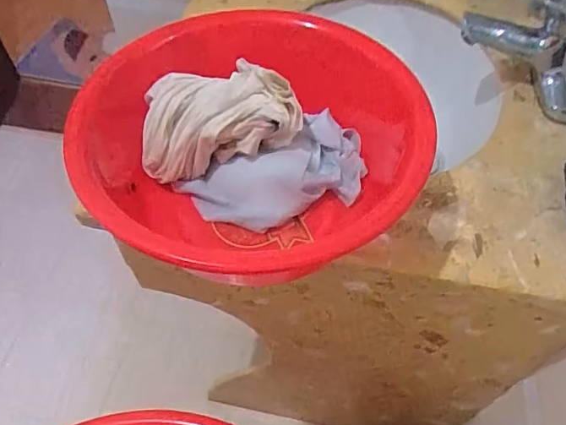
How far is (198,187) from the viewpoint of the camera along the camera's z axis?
515 millimetres

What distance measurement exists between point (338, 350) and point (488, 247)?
335 mm

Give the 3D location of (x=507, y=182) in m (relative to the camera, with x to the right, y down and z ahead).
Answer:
(0.252, -0.034, 0.552)

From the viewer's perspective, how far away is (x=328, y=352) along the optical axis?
77.2cm

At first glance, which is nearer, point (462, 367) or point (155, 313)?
point (462, 367)

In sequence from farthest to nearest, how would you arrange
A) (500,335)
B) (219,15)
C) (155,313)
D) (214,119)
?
(155,313) → (500,335) → (219,15) → (214,119)

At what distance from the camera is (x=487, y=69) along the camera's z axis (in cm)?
73.8

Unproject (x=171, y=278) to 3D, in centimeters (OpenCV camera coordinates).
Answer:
(-15.0, 8.8, 64.7)

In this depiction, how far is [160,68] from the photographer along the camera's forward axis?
52.5 centimetres

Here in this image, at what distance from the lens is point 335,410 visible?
3.341 feet

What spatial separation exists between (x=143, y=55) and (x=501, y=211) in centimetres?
41.6

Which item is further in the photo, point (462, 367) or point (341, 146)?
point (462, 367)

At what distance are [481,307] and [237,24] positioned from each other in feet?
1.387

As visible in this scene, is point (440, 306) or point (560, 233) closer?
point (560, 233)

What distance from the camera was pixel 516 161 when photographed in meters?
0.567

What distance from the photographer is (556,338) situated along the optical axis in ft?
1.901

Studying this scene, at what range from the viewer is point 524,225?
0.515 m

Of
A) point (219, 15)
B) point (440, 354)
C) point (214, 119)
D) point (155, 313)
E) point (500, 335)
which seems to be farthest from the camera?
point (155, 313)

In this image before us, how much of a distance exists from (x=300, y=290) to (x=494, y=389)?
0.364 meters

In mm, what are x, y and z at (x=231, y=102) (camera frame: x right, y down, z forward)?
(-51, -109, 481)

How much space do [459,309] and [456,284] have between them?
11.0cm

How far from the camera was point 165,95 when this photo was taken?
0.505 metres

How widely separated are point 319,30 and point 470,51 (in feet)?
1.083
